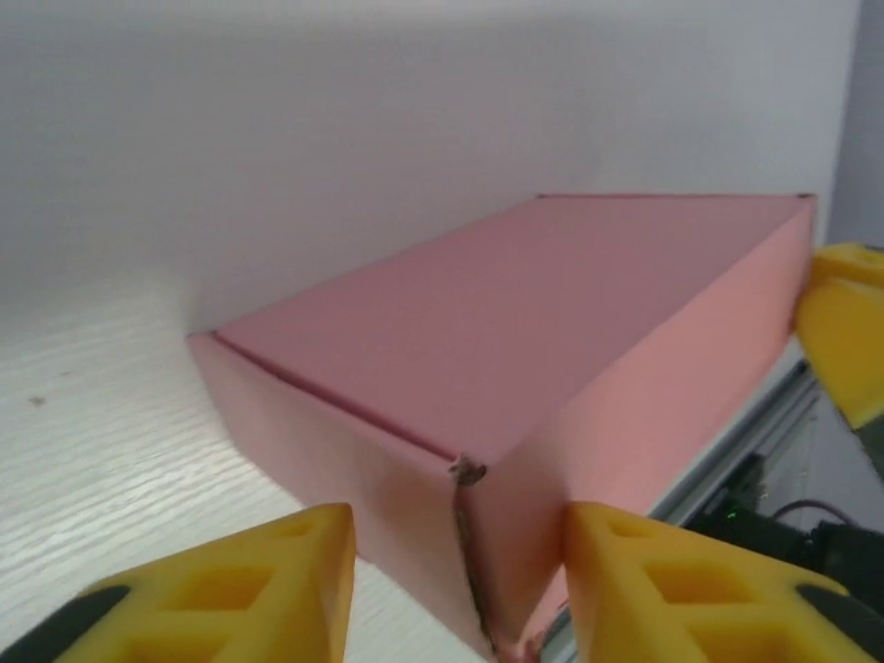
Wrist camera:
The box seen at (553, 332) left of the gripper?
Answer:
no
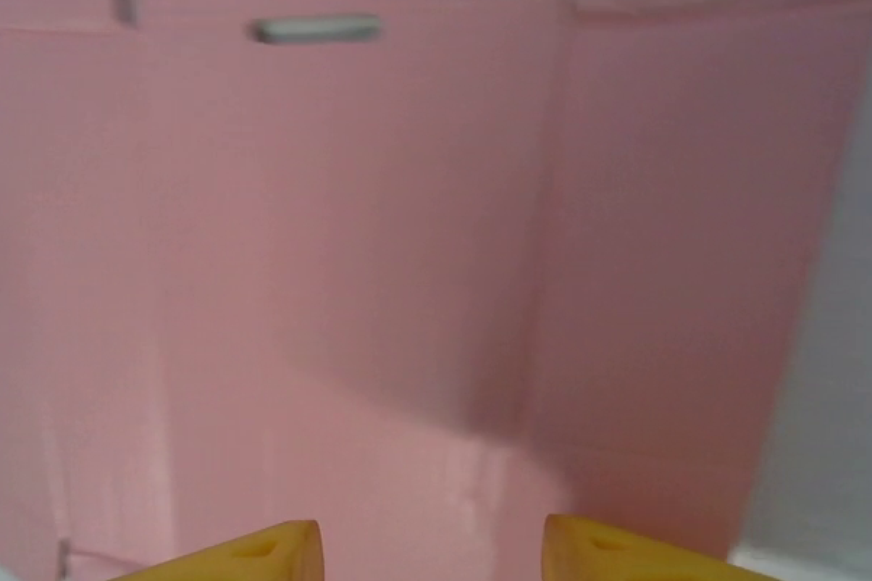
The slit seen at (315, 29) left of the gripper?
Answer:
yes
